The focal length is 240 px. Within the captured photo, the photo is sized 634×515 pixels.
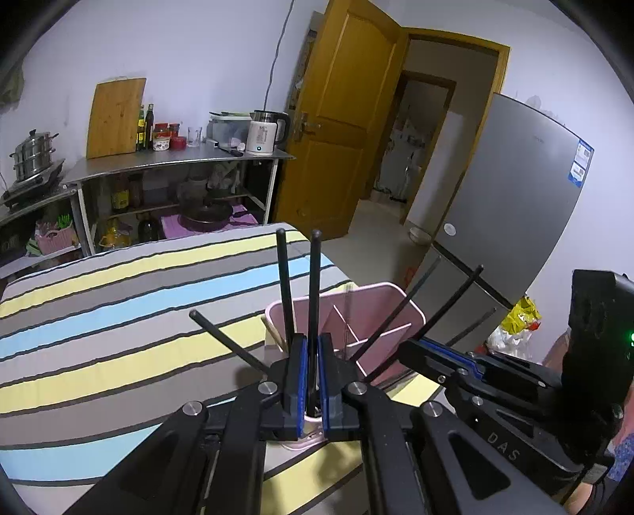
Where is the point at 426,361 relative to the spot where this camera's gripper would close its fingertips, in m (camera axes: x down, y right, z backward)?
(0.017, 0.069, -0.001)

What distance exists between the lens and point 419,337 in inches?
6.07

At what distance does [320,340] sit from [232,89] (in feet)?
5.336

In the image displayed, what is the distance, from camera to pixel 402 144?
3.214m

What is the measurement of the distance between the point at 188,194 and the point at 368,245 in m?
1.597

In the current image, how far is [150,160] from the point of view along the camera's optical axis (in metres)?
0.823

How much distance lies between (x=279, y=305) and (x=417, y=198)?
118.84 inches

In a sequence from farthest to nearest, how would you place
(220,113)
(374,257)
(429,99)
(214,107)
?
1. (429,99)
2. (374,257)
3. (214,107)
4. (220,113)

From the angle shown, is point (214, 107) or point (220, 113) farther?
point (214, 107)

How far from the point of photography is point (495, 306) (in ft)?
2.703

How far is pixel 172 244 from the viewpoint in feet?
1.439

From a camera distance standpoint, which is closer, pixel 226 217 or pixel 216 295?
pixel 216 295

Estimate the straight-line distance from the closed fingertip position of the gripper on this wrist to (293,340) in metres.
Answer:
0.020

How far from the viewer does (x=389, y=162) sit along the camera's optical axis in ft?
10.825

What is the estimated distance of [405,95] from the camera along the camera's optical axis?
259.7 cm

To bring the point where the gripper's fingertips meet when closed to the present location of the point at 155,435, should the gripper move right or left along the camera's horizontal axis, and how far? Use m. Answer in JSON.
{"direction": "left", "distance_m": 0.046}

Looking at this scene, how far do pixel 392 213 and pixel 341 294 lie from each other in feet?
10.597

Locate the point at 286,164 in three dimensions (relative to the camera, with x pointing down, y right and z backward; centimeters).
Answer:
(-67.1, -16.6, -133.2)

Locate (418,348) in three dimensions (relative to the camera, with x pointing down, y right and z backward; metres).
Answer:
(0.046, 0.066, -0.141)

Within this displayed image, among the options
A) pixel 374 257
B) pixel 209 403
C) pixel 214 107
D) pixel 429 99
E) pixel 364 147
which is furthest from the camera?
pixel 429 99

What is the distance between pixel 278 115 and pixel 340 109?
0.514 m

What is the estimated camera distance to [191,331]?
0.990ft

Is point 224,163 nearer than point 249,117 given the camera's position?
No

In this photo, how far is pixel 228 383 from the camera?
262mm

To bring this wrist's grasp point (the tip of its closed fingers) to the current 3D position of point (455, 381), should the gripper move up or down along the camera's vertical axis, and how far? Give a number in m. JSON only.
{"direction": "down", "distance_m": 0.024}

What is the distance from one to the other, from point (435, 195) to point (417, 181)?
303mm

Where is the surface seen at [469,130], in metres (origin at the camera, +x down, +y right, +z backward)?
(-1.595, 1.697, -1.893)
